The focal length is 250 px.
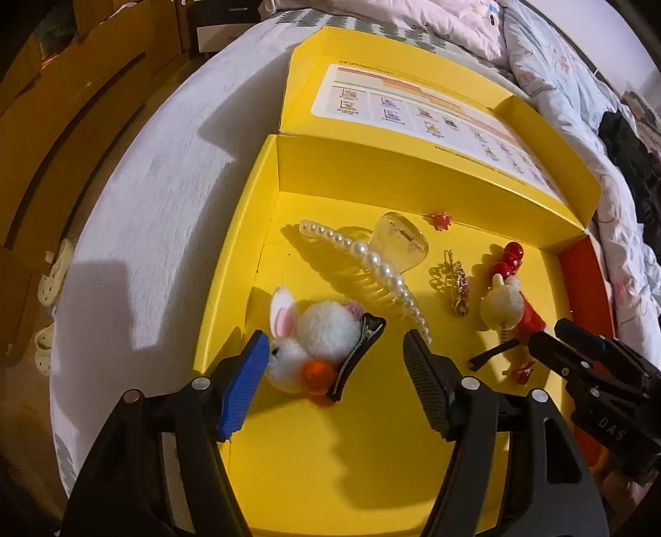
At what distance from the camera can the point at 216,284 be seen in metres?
0.098

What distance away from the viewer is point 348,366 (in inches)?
4.49

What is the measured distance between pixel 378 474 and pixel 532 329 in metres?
0.146

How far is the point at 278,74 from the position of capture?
23.0 centimetres

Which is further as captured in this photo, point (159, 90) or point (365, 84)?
point (159, 90)

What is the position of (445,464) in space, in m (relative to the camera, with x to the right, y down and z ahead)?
(0.074, 0.126, 0.117)

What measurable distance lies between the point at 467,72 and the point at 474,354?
0.388m

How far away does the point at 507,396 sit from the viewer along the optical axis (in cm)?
6.8

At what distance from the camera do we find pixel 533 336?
0.414ft

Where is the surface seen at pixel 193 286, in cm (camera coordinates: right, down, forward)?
(-8.4, 1.0, 13.8)

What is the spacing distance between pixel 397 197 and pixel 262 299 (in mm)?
121

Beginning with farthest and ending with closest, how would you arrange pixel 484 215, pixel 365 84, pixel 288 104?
pixel 365 84 > pixel 484 215 > pixel 288 104

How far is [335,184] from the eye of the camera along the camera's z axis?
6.95 inches

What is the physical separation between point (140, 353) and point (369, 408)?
0.143m

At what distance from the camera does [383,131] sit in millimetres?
157

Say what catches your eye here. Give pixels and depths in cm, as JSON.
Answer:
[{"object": "open yellow box", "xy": [372, 475], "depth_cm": 11.3}, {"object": "gold pin", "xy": [458, 289], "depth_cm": 15.9}, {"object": "white bunny pom-pom clip", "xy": [318, 334], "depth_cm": 11.6}]

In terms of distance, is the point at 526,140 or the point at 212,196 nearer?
the point at 212,196

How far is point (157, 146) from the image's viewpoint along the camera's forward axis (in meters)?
0.185
